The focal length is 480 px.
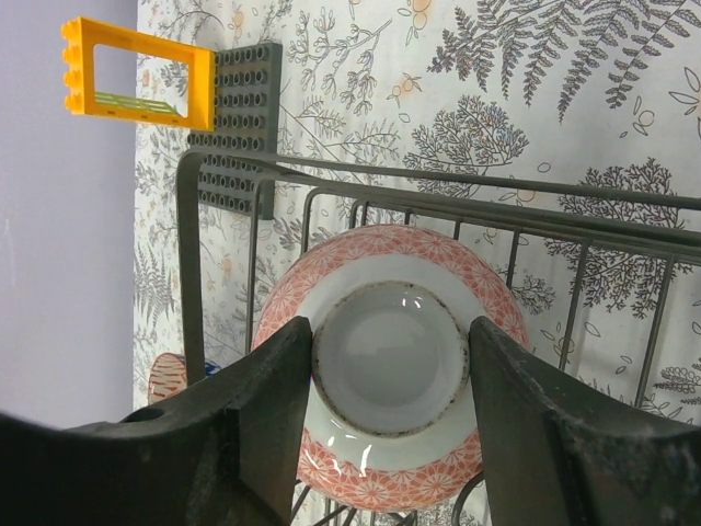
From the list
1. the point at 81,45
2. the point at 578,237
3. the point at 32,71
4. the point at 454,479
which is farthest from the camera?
the point at 32,71

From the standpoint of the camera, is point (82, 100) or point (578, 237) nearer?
point (578, 237)

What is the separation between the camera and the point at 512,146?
0.720 ft

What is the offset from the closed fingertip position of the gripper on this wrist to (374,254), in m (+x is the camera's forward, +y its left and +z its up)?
(0.016, 0.005, 0.023)

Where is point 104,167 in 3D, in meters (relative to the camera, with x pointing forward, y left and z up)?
(0.610, 0.300, 0.117)

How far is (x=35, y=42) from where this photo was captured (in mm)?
538

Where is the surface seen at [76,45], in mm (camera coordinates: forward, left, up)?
(343, 188, 149)

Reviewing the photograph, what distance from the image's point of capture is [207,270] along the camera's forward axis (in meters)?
0.463

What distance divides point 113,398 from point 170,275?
0.898 ft

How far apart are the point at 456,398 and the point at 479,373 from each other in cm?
1.4

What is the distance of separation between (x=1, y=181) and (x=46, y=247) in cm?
8.4

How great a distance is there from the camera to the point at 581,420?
0.065m

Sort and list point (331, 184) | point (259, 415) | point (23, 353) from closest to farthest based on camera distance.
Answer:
point (259, 415) < point (331, 184) < point (23, 353)

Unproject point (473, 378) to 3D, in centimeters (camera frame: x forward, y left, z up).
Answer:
(13.8, -3.7, -3.4)

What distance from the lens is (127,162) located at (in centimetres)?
62.3

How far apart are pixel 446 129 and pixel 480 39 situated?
4.6 centimetres

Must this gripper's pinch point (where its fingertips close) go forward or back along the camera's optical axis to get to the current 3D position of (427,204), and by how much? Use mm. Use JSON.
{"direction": "forward", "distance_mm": 93}

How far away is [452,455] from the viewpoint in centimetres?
14.9

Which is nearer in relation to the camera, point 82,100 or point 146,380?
point 82,100

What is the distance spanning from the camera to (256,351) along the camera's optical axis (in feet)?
0.376

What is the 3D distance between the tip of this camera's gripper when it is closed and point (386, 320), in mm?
7

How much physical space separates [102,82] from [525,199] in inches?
21.83

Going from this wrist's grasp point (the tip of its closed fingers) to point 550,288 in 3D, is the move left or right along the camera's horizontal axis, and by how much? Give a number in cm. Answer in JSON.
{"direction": "right", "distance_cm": 7.9}

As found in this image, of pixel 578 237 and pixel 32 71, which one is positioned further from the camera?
pixel 32 71

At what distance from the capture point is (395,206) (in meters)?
0.266

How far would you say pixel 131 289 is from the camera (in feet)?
2.192
